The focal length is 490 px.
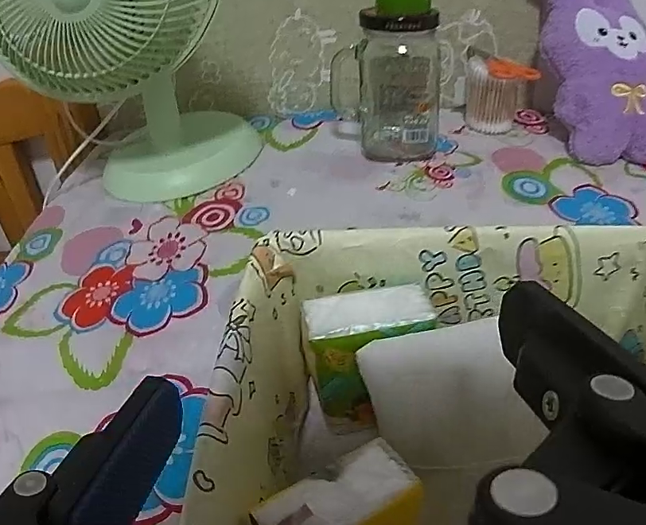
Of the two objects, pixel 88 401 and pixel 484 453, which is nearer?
pixel 484 453

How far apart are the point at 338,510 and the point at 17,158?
671mm

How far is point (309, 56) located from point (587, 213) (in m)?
0.353

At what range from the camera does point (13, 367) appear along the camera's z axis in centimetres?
28.9

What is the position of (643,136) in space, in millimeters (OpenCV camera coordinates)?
(321, -127, 406)

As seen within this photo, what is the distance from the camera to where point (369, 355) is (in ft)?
0.584

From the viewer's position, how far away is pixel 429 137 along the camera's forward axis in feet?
1.435

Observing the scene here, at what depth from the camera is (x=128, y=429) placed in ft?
0.302

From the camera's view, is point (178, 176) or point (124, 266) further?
point (178, 176)

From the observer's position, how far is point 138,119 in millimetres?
571

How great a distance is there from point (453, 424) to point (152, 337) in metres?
0.211

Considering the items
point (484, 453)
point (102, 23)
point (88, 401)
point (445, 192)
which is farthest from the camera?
point (445, 192)

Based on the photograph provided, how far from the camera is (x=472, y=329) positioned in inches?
6.81

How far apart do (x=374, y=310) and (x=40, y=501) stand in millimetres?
149

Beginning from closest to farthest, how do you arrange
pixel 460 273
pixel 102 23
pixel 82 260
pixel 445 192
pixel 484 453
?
1. pixel 484 453
2. pixel 460 273
3. pixel 102 23
4. pixel 82 260
5. pixel 445 192

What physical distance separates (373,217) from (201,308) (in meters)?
0.154

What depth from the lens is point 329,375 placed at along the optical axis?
0.199 m

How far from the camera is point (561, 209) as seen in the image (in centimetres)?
37.5

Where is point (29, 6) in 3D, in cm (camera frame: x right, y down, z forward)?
(-22.6, -18.5, 28.2)

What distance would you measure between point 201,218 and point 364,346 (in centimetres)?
26.7

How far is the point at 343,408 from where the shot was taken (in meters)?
0.211

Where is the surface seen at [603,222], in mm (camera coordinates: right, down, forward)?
(231, -32, 357)
